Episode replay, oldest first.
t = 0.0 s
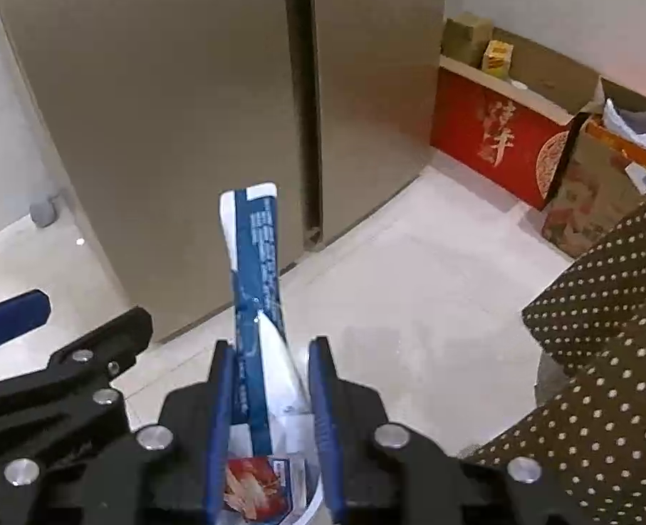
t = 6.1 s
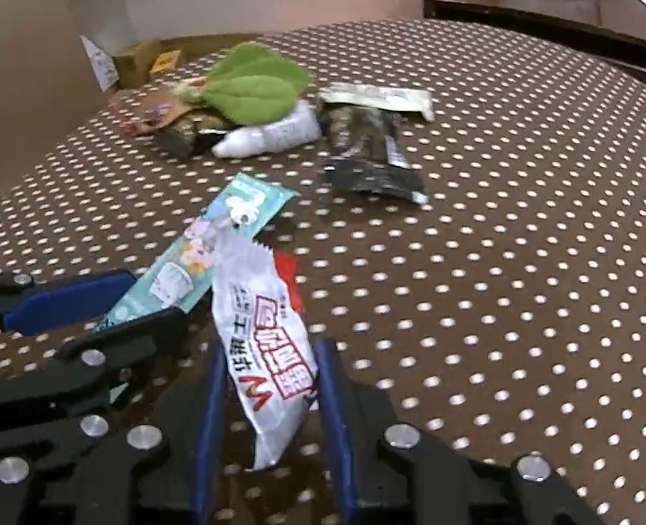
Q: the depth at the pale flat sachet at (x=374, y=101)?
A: The picture puts the pale flat sachet at (x=374, y=101) at a depth of 252 millimeters.
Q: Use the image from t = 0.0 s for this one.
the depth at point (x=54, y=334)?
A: The estimated depth of point (x=54, y=334) from the camera is 896 millimeters.
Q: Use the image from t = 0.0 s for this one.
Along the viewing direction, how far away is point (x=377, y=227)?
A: Point (x=377, y=227) has a depth from the camera of 1120 millimeters.
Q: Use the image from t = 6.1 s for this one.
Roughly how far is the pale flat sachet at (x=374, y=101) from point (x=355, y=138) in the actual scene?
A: The estimated distance from point (x=355, y=138) to the pale flat sachet at (x=374, y=101) is 55 millimeters.
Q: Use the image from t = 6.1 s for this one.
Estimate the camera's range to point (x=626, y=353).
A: Measured from the camera, point (x=626, y=353) is 144 millimeters away.
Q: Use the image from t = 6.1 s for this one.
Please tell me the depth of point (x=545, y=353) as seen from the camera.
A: The depth at point (x=545, y=353) is 151 millimeters.
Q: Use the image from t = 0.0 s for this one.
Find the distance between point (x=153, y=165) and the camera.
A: Point (x=153, y=165) appears at a camera distance of 601 millimeters.
